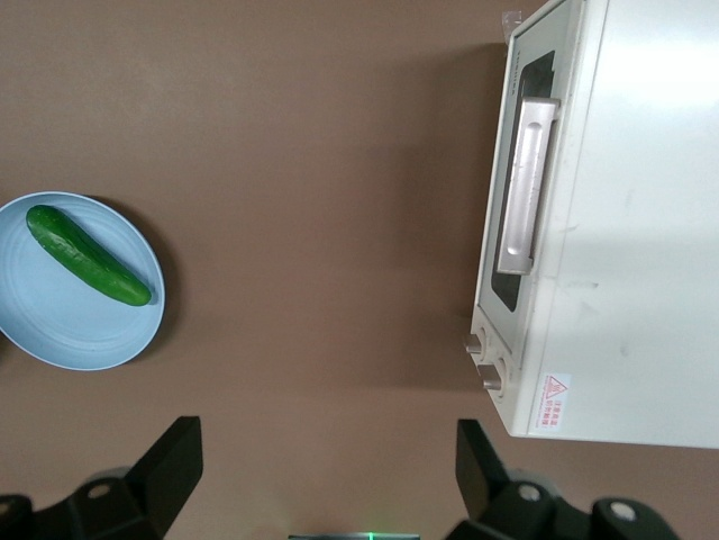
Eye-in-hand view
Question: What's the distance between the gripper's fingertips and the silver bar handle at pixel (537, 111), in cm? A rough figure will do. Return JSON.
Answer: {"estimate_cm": 27}

